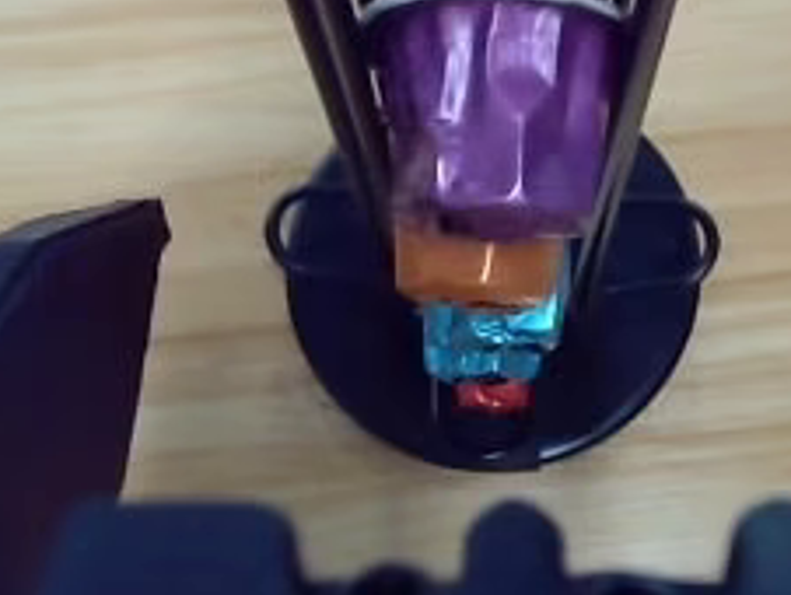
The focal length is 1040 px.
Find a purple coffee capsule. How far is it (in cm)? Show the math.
Pixel: (498, 71)
Edge pixels: (386, 112), (610, 112)
Size in pixels = 610 - 386 = 224 px
Real size ≈ 2.6 cm
Depth = focal length × real size / size in pixels = 1040 × 2.6 / 224 = 12.1 cm
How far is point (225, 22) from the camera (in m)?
0.306
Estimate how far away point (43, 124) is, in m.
0.295
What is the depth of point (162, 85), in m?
0.300
